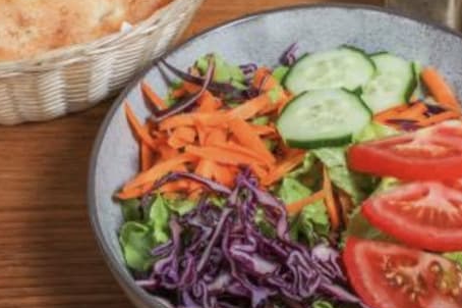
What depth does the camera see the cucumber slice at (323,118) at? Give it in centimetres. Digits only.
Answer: 83.4
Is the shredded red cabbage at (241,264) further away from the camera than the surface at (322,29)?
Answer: no
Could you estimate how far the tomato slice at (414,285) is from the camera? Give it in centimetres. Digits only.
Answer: 76.3
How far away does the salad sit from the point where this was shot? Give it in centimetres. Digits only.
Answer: 80.9
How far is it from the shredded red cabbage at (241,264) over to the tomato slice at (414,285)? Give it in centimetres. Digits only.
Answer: 7.9
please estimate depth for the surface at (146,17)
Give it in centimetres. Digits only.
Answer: 89.5
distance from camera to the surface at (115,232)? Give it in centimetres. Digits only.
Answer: 81.3
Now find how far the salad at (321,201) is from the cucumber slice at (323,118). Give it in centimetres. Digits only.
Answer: 4.7
